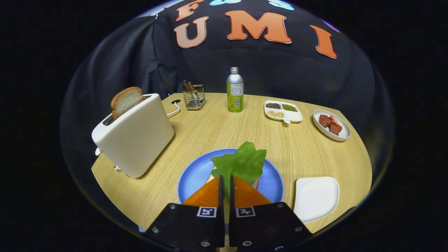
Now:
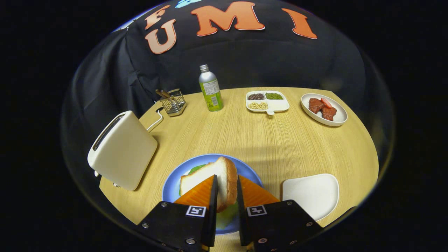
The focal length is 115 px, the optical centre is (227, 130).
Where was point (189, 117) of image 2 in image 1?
[209, 113]
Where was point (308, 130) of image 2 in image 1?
[317, 140]
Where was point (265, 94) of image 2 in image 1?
[281, 105]
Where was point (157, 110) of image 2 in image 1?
[174, 102]
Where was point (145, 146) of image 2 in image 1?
[162, 132]
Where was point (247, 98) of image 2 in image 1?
[266, 105]
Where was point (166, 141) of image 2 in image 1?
[183, 132]
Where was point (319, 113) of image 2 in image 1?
[327, 128]
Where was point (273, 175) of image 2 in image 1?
[288, 173]
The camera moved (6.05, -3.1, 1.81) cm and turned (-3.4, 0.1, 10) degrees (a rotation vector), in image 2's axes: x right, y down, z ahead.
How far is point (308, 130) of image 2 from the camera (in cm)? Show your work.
In image 1: (317, 140)
Lens distortion: too large to triangulate
Depth by eye ≈ 28.6 cm
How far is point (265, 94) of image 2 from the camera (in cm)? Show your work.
In image 1: (281, 105)
Lens distortion: too large to triangulate
Depth by eye ≈ 45.9 cm
